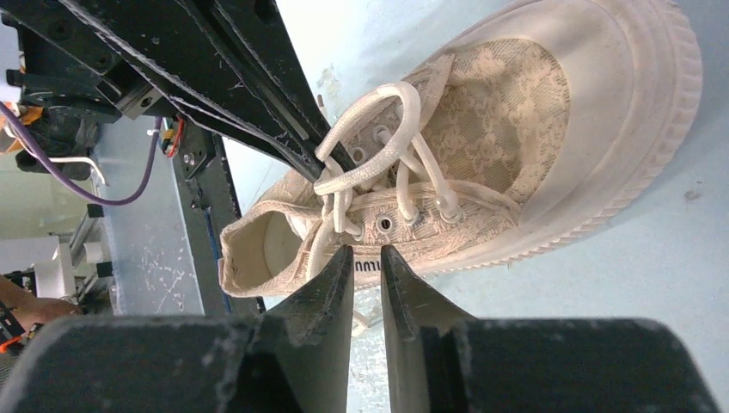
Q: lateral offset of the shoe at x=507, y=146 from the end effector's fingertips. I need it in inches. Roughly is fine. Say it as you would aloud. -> Right: two inches.
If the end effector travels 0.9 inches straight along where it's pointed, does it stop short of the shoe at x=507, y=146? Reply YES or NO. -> YES.
